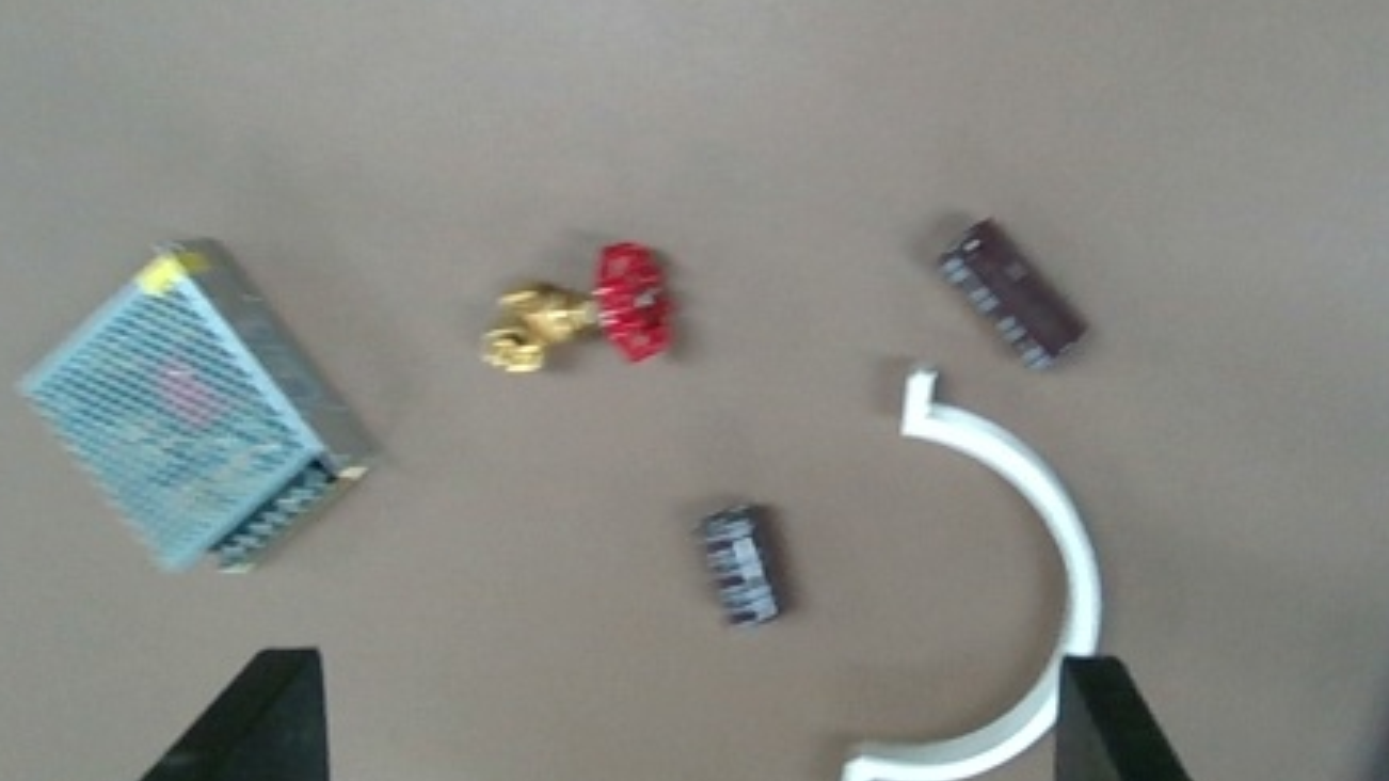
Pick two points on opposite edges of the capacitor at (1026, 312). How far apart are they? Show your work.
True size: about 6.3 cm
Endpoints: (959, 238), (1064, 354)
Size in pixels = sqrt((1064 - 959)^2 + (354 - 238)^2) = 156 px
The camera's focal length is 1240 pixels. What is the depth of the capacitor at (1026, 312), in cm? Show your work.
Depth = focal length * true size / size in pixels = 1240 * 6.3 / 156 = 50.1 cm
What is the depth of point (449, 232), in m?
0.556
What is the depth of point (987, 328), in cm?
52.7
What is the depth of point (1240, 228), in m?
0.509
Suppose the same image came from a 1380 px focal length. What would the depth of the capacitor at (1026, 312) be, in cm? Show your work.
Depth = focal length * true size / size in pixels = 1380 * 6.3 / 156 = 55.7 cm
